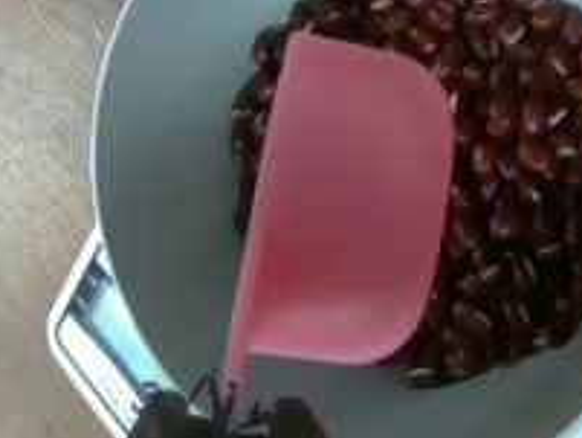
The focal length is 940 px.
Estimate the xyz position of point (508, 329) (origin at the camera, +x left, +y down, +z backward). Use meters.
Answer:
(-0.044, 0.022, -0.201)

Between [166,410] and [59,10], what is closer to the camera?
[166,410]

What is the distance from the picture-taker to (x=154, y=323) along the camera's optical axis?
0.671ft

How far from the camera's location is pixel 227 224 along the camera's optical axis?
0.227 metres

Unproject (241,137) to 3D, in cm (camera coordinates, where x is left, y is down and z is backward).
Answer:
(1.2, -2.0, -22.7)

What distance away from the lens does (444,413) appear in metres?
0.198

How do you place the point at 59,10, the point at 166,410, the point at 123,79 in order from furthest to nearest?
the point at 59,10, the point at 123,79, the point at 166,410

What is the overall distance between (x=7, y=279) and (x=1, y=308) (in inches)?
0.45

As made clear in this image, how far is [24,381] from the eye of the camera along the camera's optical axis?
0.350 metres

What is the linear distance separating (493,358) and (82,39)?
18.5 cm

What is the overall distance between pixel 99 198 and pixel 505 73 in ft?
0.297

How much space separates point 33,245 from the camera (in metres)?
0.340

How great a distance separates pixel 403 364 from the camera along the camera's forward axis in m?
0.216

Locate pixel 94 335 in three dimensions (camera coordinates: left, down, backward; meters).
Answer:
(0.064, 0.037, -0.306)

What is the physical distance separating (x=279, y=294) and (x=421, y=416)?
9.6 cm

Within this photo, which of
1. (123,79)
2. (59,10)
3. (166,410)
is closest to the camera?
(166,410)

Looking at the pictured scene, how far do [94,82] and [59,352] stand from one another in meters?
0.091

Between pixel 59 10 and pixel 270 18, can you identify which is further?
pixel 59 10

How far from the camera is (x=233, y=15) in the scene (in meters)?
0.213

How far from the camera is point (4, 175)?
0.344 metres

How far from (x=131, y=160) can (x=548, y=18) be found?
9.5 cm

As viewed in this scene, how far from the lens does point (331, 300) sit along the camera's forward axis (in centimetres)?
11.4
